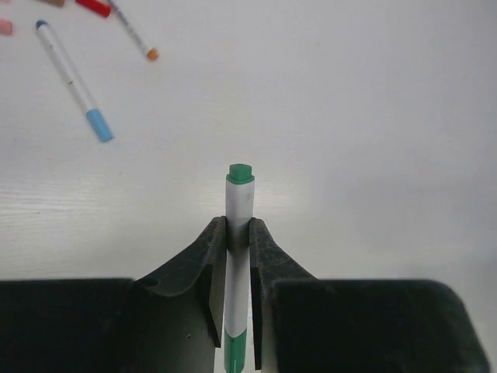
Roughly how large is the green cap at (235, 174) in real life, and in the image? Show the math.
Real span ≈ 1.1 cm
Endpoints: (227, 174), (251, 174)
Apparent span = 251 - 227 = 24 px
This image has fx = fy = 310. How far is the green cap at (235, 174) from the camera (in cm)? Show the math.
Distance = focal length · real span / apparent span = 310 · 1.1 / 24 = 14.2 cm
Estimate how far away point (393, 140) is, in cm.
44.6
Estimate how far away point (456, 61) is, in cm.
52.4
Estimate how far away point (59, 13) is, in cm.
28.9
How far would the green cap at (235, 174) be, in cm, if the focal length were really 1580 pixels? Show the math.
Distance = focal length · real span / apparent span = 1580 · 1.1 / 24 = 72.4 cm
